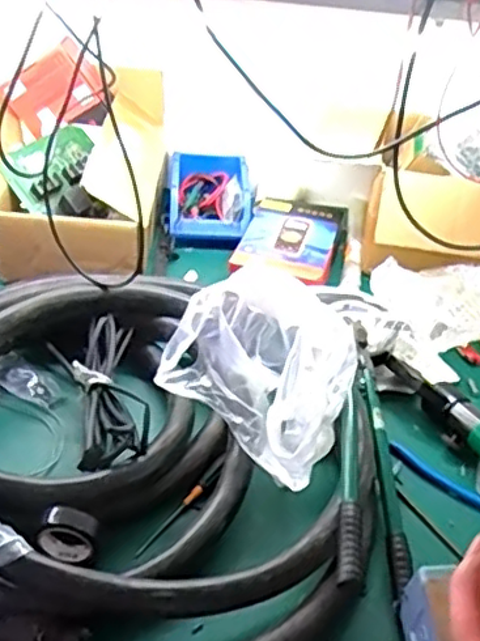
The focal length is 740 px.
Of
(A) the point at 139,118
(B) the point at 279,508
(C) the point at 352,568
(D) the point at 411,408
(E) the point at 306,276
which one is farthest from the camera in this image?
(A) the point at 139,118

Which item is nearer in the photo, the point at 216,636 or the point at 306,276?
the point at 216,636

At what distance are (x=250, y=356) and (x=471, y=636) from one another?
563 mm

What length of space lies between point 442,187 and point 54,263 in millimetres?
551

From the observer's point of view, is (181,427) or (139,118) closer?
(181,427)

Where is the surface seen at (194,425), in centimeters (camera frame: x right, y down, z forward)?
(-5.0, 11.5, 81.2)

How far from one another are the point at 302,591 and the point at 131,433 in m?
0.221

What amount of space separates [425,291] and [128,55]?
0.577 m

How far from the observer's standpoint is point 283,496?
2.595 feet

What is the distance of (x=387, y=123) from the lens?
848 millimetres

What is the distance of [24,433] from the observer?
83.4cm

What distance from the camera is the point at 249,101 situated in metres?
1.249

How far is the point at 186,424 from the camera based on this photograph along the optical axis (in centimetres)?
80.4

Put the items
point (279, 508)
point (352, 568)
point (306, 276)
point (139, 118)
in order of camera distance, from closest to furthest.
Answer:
point (352, 568)
point (279, 508)
point (306, 276)
point (139, 118)

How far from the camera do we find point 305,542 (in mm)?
692

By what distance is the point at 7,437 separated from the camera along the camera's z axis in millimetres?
828

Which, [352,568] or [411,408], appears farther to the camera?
[411,408]

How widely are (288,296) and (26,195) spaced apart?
0.450m

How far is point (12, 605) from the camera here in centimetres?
63.6

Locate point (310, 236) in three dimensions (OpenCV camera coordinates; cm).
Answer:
(10.4, -12.5, 109.7)

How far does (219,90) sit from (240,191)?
0.204m

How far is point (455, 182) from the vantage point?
40.40 inches

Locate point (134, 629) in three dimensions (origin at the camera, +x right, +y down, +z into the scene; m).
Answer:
(-0.093, 0.270, 0.648)
